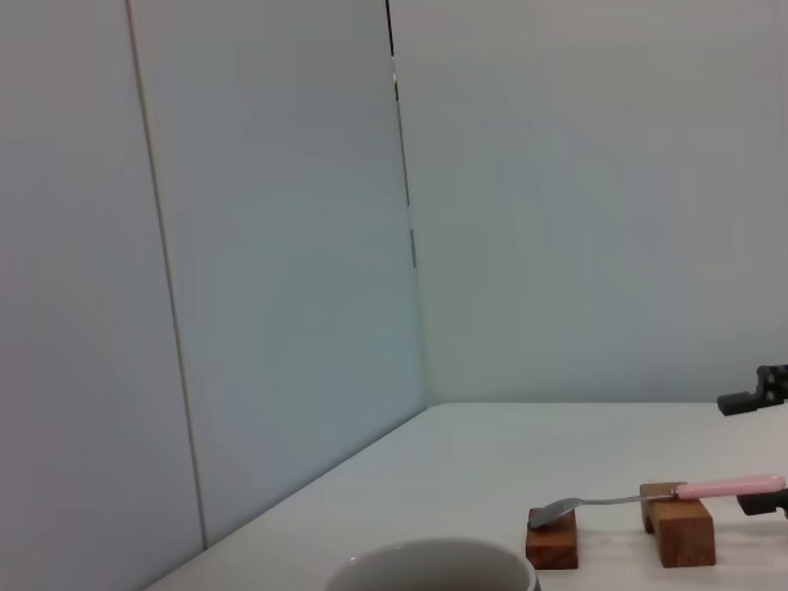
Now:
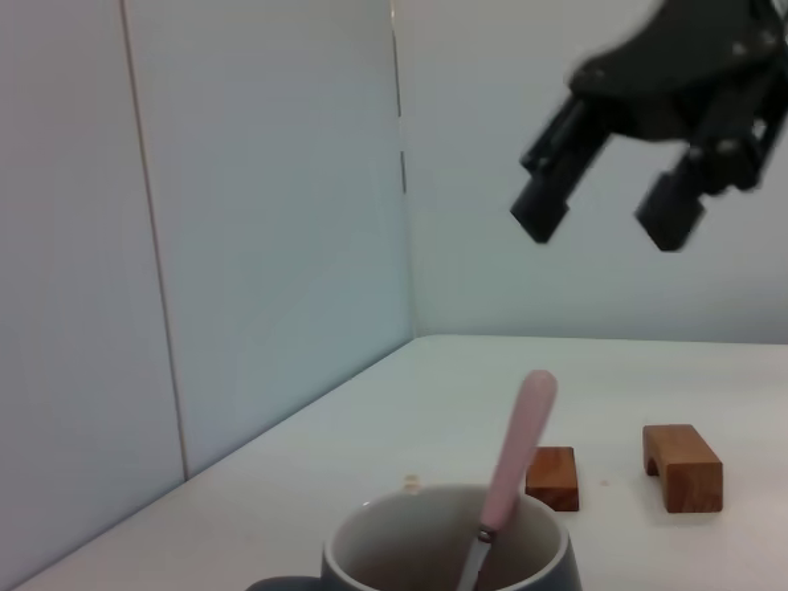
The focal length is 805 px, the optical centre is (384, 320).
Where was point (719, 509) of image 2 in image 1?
[713, 562]
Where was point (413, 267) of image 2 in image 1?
[425, 337]
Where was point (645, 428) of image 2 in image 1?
[642, 487]
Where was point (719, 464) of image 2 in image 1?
[710, 519]
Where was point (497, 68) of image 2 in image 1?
[495, 149]
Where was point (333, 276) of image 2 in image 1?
[345, 349]
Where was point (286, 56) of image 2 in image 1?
[295, 148]
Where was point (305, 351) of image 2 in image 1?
[319, 422]
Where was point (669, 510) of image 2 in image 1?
[665, 565]
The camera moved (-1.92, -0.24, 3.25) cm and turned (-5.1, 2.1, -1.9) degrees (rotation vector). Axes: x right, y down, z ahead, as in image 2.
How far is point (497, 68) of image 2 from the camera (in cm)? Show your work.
Match in image 1: (495, 149)
Lens distortion: small
Corrected for the turn = (495, 149) rotated by (5.1, -2.1, 1.9) degrees = (474, 77)
Disparity in x = 474 - 497 = -23 px
Pixels from centre = 474 - 384 = 90 px
Depth = (focal length · move right - pixels from centre · move ahead) / disparity = (805 · (-1.92) - 90 · 3.25) / (-23) = (-1545.6 - 292.5) / (-23) = -1838.1 / (-23) = 79.9 cm
